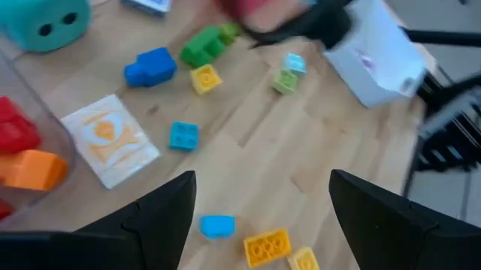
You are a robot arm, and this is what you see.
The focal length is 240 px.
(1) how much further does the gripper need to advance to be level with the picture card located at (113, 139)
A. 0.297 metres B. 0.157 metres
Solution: B. 0.157 metres
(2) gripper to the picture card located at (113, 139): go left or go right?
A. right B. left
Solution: B. left
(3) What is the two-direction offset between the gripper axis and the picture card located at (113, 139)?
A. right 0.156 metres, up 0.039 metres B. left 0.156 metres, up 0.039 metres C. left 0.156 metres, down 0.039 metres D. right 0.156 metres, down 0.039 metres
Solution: C. left 0.156 metres, down 0.039 metres
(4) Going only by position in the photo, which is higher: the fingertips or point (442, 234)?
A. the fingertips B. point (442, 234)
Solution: A. the fingertips
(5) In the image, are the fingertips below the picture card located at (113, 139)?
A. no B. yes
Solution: B. yes
